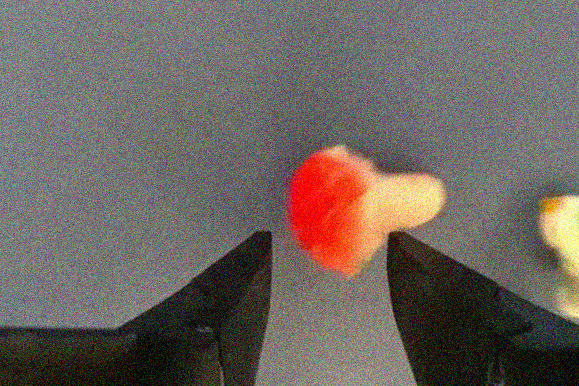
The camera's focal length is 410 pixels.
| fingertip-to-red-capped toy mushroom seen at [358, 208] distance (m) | 0.02 |
